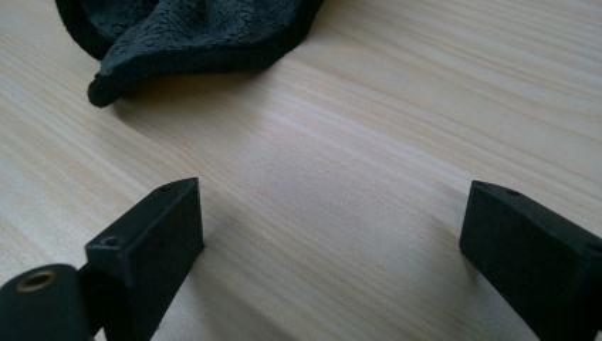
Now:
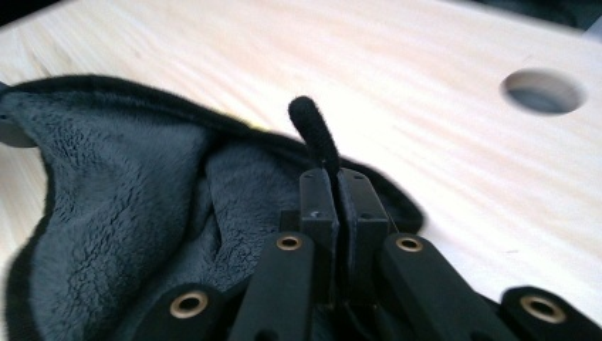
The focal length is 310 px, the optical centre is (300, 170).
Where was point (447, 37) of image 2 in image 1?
out of view
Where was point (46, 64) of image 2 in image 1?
out of view
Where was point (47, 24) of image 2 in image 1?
out of view
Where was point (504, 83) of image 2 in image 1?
out of view
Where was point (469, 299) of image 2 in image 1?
on the gripper
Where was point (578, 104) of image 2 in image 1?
out of view
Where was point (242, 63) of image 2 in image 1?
out of view
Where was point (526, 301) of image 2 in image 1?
on the gripper
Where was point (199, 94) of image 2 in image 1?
out of view
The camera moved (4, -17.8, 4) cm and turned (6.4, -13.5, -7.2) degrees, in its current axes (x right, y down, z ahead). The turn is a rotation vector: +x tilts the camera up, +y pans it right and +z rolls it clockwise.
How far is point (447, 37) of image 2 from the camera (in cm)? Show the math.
Match in image 1: out of view, so can't triangulate
Depth by eye: about 27.5 cm
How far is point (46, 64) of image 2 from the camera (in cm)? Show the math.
Match in image 1: out of view, so can't triangulate
Depth by eye: about 34.0 cm
